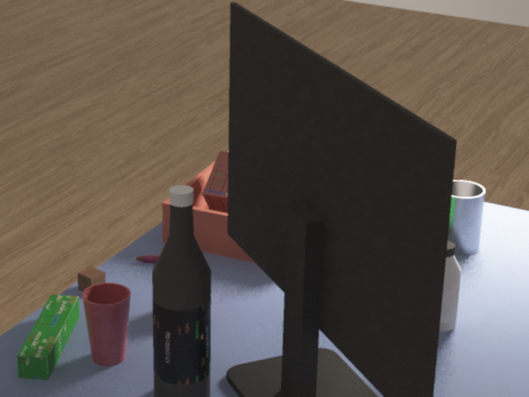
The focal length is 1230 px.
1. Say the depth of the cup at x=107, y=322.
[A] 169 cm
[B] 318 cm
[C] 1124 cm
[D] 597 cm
A
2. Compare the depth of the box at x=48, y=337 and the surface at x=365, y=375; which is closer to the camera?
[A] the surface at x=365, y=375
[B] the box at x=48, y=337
A
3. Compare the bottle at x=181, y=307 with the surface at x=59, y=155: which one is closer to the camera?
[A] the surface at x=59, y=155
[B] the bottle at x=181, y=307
B
